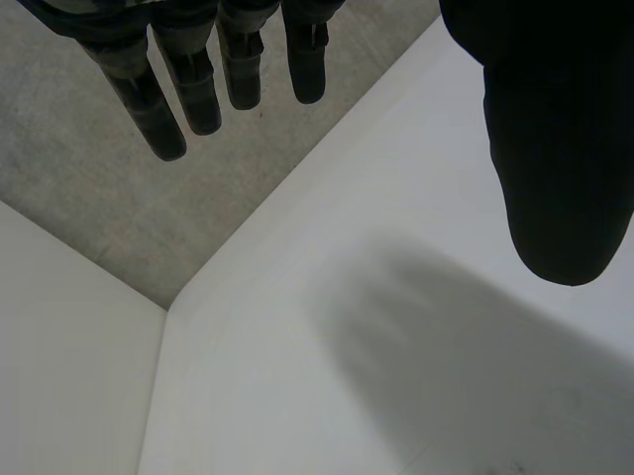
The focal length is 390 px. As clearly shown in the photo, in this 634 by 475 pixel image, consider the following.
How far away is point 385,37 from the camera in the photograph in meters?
0.642

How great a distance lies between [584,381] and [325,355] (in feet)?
0.504

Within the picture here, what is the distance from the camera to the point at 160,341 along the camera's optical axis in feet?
1.894

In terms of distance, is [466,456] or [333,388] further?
[333,388]

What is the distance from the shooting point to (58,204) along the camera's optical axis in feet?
1.941

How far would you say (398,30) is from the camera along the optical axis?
64.4cm

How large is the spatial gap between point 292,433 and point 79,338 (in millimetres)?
354

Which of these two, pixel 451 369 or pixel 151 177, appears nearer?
pixel 451 369

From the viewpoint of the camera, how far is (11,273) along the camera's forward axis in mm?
469

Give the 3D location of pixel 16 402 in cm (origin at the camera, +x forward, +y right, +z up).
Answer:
(34.2, -26.7, -14.3)

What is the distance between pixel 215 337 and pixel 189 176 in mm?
310

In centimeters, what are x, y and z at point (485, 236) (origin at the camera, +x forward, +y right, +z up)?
(22.6, 9.8, 0.3)

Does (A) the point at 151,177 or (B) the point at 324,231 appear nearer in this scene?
(B) the point at 324,231

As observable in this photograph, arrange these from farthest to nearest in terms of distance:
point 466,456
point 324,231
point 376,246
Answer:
point 324,231 > point 376,246 > point 466,456

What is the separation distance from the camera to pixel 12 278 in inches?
18.30

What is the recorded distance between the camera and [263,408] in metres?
0.273

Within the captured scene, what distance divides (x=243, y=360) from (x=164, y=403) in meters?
0.140

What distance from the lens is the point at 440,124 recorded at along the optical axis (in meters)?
0.373

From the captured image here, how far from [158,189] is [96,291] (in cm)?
18.0

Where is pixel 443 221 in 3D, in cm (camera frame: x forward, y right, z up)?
(26.7, 8.6, 1.4)

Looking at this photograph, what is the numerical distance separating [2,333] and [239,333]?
0.244m

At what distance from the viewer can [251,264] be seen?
49.8cm

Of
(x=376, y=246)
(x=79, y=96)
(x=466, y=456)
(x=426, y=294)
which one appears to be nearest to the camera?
(x=466, y=456)
